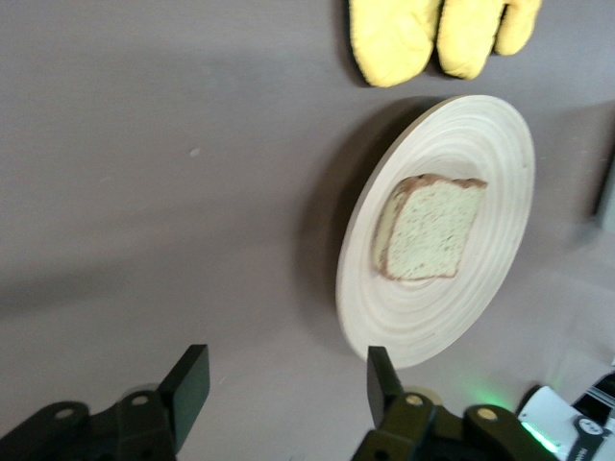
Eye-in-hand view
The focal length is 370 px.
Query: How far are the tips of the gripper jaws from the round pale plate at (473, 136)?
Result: 0.315 meters
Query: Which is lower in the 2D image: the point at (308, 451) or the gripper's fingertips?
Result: the point at (308, 451)
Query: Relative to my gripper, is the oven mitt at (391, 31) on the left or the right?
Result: right
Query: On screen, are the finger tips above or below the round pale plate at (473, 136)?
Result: below
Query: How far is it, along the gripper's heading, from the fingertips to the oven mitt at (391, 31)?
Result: 0.145 meters
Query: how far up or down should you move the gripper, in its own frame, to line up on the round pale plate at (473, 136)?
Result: 0.142 meters up
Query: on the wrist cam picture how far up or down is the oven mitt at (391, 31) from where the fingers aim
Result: 0.210 meters up
